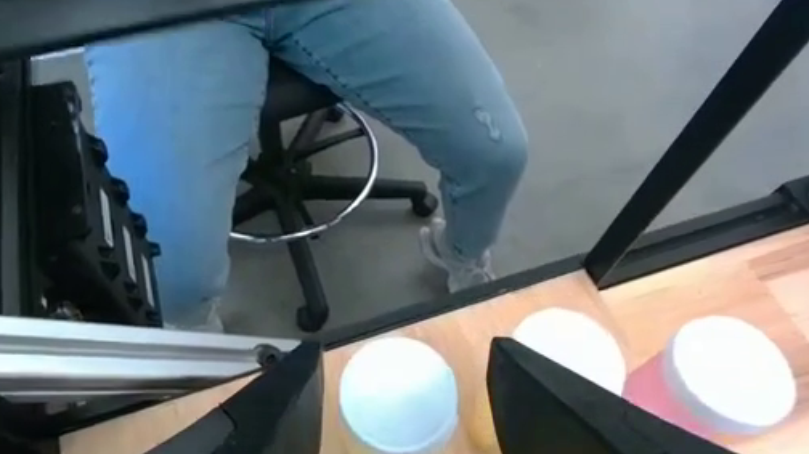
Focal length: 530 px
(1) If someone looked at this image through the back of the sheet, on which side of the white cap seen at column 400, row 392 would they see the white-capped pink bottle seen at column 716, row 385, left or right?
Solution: left
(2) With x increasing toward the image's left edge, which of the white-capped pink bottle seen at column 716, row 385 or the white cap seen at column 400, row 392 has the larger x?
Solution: the white cap
